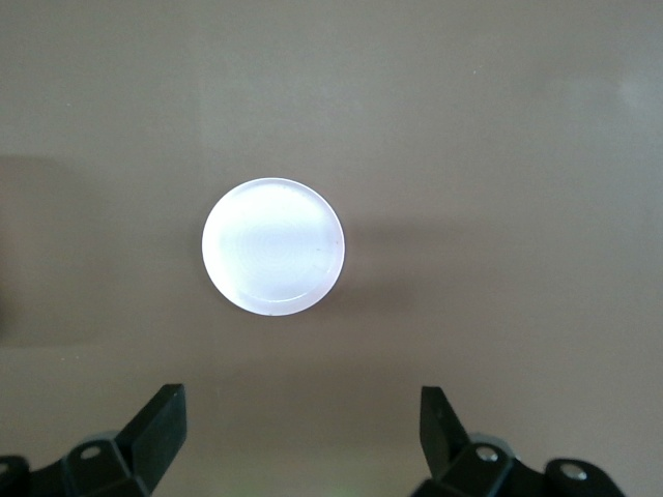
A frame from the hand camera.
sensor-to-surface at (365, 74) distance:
0.500 m
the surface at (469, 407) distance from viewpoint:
0.612 m
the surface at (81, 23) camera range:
0.471 m
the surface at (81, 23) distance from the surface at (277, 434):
0.604 m
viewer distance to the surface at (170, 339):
0.563 m
